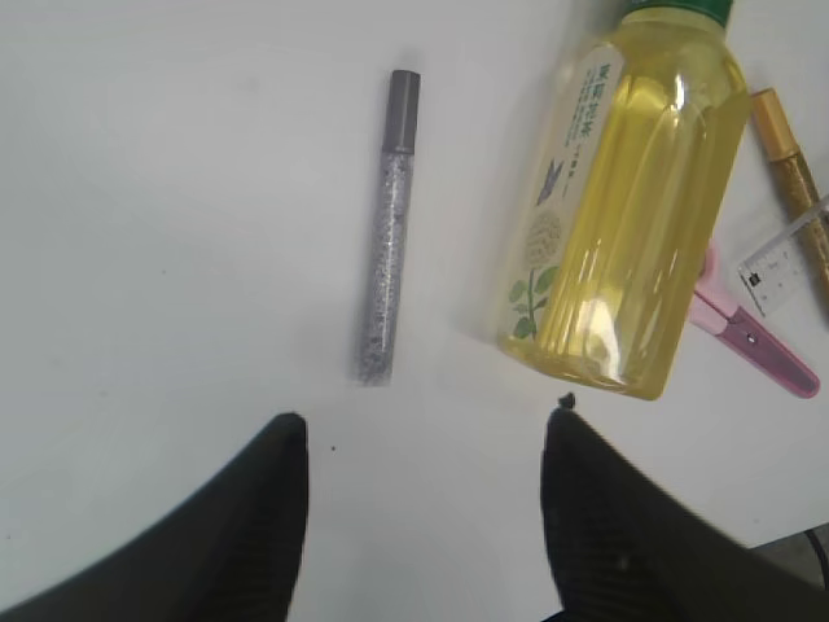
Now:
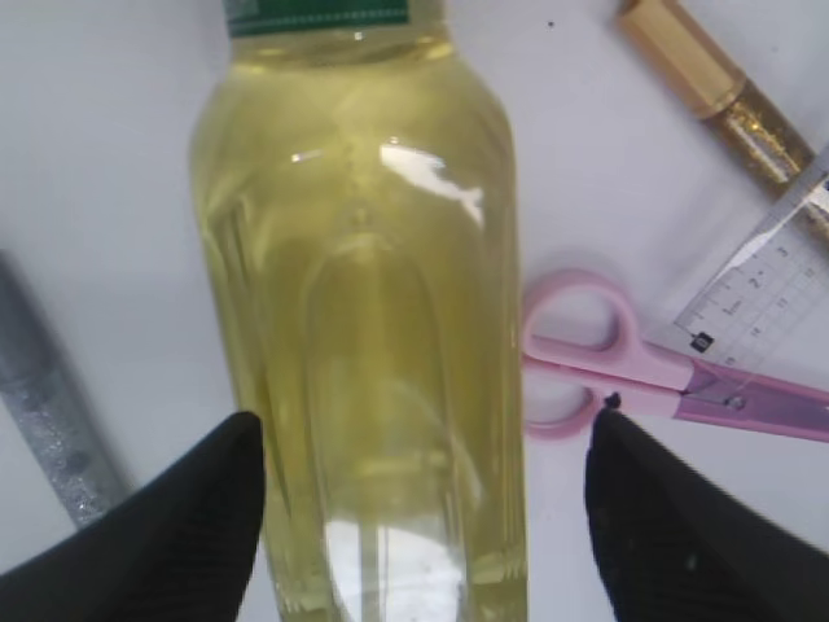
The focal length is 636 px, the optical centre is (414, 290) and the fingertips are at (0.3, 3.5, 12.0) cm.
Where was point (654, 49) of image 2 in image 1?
[766, 117]
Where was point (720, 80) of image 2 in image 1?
[790, 142]
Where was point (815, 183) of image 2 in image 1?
[817, 215]
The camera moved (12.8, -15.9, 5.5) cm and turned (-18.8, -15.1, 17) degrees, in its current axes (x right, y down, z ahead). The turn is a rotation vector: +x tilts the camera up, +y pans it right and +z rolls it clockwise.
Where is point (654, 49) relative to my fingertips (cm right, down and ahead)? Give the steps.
In image 1: (766, 117)
Lens distortion: small
With the camera's turn undone = (766, 117) rotated by (18.8, 15.1, -17) degrees = (1007, -402)
Shift in y = -402 − 49 = -451 px
Pixels from centre = -402 − 290 = -692 px
Depth = (focal length × move down − pixels from centre × move ahead) ÷ shift = (636 × (-15.9) − (-692) × 5.5) ÷ (-451) = (-10112.4 − (-3806)) ÷ (-451) = -6306.4 ÷ (-451) = 14.0 cm
Right of the camera = (x − centre x) × depth ÷ focal length = (654 − 414) × 14.0 ÷ 636 = 5.3 cm
Down from the camera = (y − centre y) × depth ÷ focal length = (49 − 290) × 14.0 ÷ 636 = -5.3 cm
Offset = (right, down, depth) − fingertips = (5.3, -5.3, 14.0) − (0.3, 3.5, 12.0) = (5.0, -8.8, 2.0) cm
If I closed now, would that point be between the fingertips? no
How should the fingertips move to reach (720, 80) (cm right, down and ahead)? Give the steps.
In image 1: (790, 142)
Lens distortion: small
With the camera's turn undone = (790, 142) rotated by (18.8, 15.1, -17) degrees = (1052, -377)
Shift in y = -377 − 80 = -457 px
Pixels from centre = -377 − 290 = -667 px
Depth = (focal length × move down − pixels from centre × move ahead) ÷ shift = (636 × (-15.9) − (-667) × 5.5) ÷ (-457) = (-10112.4 − (-3668.5)) ÷ (-457) = -6443.9 ÷ (-457) = 14.1 cm
Right of the camera = (x − centre x) × depth ÷ focal length = (720 − 414) × 14.1 ÷ 636 = 6.8 cm
Down from the camera = (y − centre y) × depth ÷ focal length = (80 − 290) × 14.1 ÷ 636 = -4.7 cm
Offset = (right, down, depth) − fingertips = (6.8, -4.7, 14.1) − (0.3, 3.5, 12.0) = (6.5, -8.2, 2.1) cm
If I closed now, would that point be between the fingertips? no
